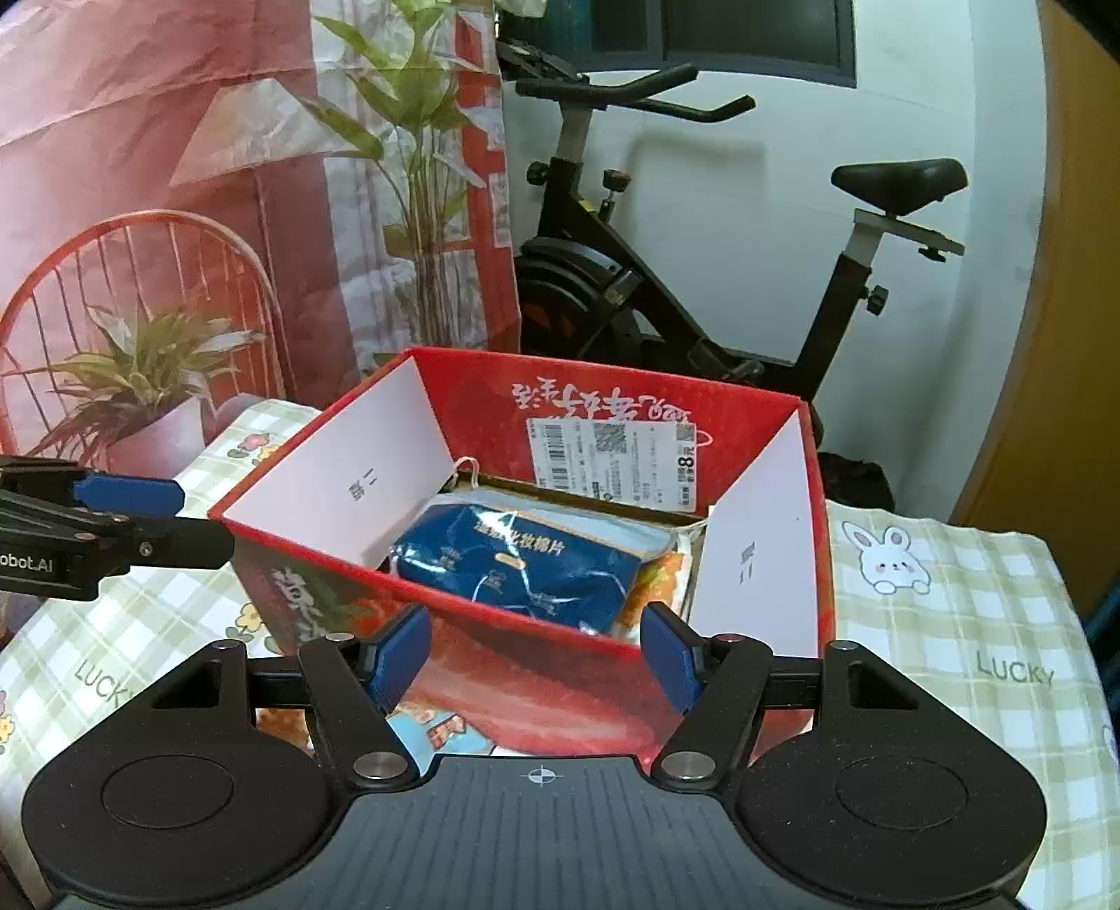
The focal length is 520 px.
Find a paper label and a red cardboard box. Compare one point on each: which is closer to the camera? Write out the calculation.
Paper label: at (635, 463), depth ~ 39.0 cm
Red cardboard box: at (316, 516), depth ~ 31.7 cm
Comparison: 31.7 < 39.0
Closer: red cardboard box
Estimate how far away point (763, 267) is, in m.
1.040
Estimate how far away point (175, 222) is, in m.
0.439
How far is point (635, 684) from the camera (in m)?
0.183
